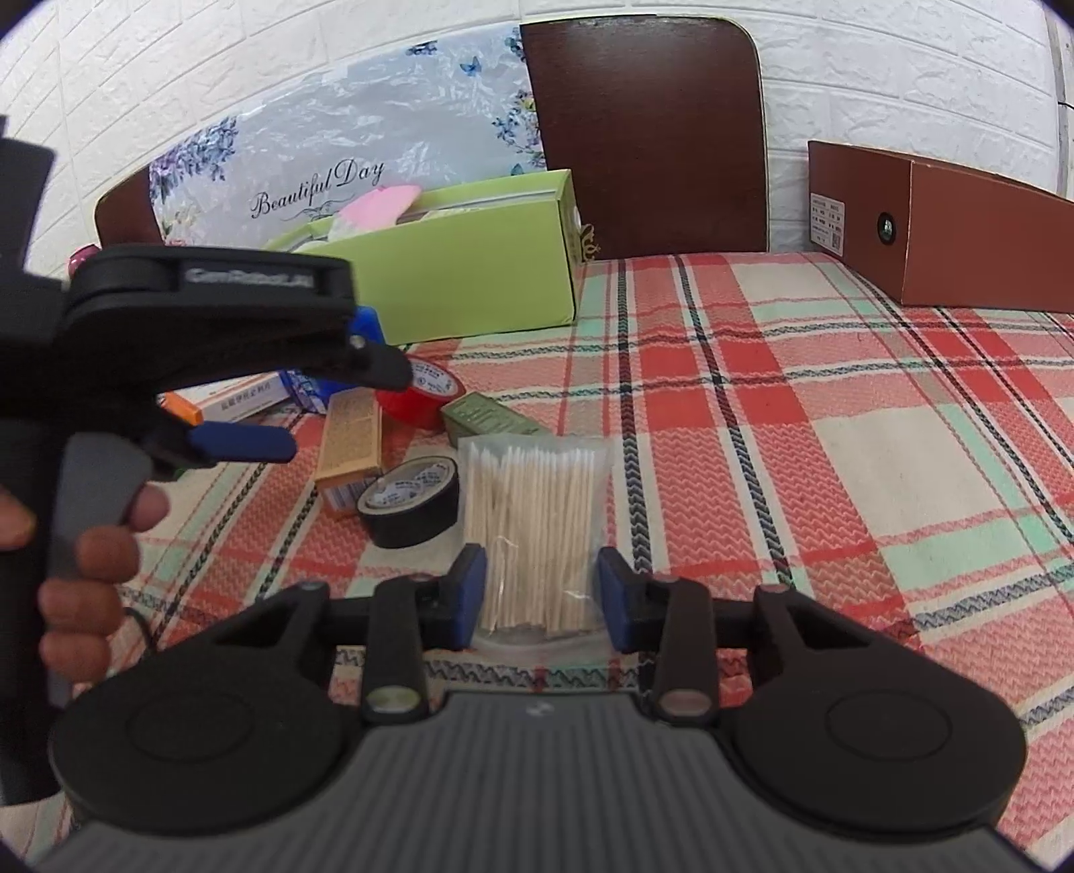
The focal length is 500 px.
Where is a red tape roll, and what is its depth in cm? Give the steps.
Location: (434, 389)
Edges: (402, 422), (437, 364)
Apparent size = √((437 − 402)² + (422 − 364)²) = 68 px
True size ≈ 3.5 cm
Distance = focal length × true size ÷ apparent size = 500 × 3.5 ÷ 68 = 25.7 cm
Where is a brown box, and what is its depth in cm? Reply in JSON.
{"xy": [934, 232], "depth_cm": 24.7}
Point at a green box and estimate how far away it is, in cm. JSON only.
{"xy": [494, 262], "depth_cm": 30.9}
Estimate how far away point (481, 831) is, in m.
0.036
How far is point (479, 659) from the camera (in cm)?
13.7
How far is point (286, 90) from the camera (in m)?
0.376
